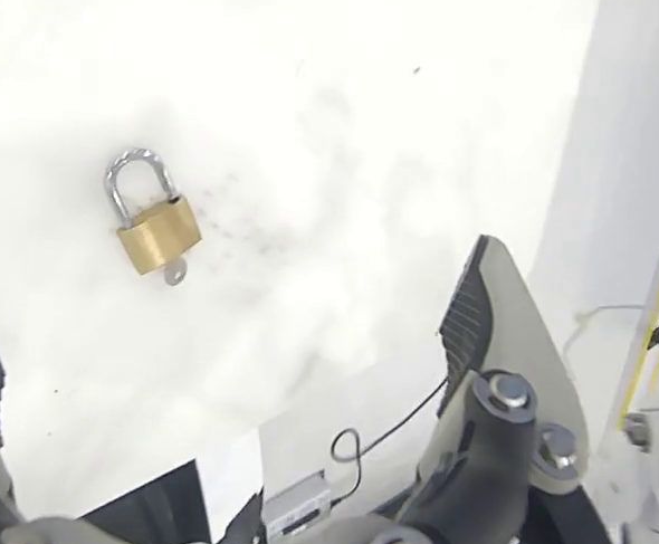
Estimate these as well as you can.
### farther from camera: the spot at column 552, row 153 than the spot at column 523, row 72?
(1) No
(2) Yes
(2)

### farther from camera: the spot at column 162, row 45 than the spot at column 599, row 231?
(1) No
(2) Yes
(1)

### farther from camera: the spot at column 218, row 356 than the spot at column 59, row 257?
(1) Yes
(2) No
(1)

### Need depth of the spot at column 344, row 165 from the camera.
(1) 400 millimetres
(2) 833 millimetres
(1)

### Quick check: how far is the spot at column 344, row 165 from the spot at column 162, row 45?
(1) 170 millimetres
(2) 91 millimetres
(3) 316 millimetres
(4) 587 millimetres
(1)

